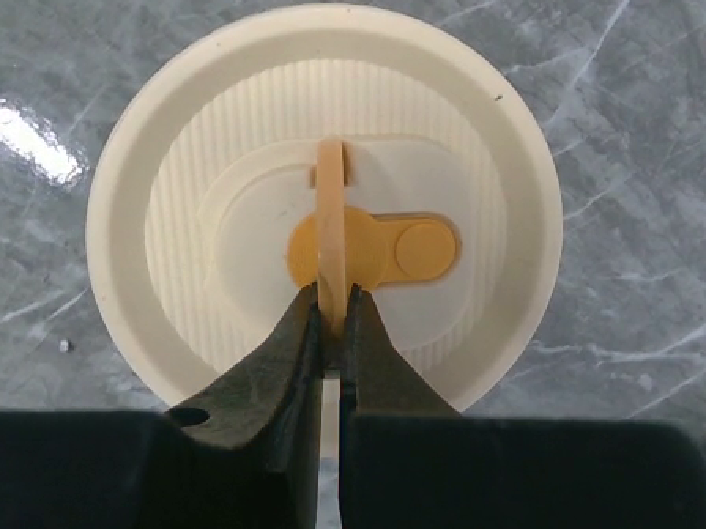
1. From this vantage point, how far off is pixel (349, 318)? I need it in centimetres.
Around 12.3 centimetres.
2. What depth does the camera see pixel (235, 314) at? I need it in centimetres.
Around 15.5 centimetres.
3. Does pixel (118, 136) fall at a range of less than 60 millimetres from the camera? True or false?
False.
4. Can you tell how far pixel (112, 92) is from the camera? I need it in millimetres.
Around 196 millimetres.
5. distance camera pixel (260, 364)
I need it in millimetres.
Around 98 millimetres.
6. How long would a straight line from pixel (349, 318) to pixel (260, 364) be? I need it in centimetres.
Around 2.9 centimetres.
